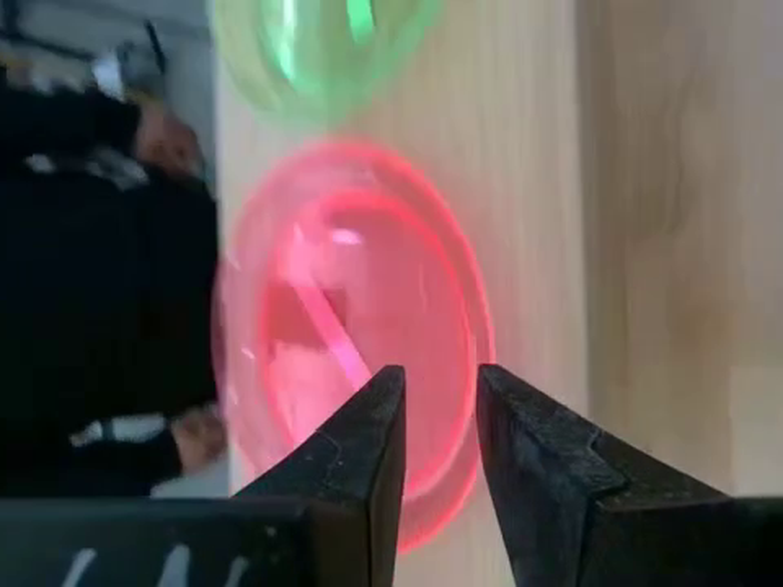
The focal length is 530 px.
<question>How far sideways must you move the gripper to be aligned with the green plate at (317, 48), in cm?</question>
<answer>left 4.4 cm</answer>
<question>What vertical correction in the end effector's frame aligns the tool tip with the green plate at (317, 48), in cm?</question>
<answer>up 7.7 cm</answer>
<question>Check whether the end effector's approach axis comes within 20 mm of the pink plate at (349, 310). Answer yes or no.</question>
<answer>no</answer>
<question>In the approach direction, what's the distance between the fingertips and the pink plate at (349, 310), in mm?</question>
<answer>around 90 mm</answer>
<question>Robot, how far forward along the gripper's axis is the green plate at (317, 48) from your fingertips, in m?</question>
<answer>around 0.128 m</answer>
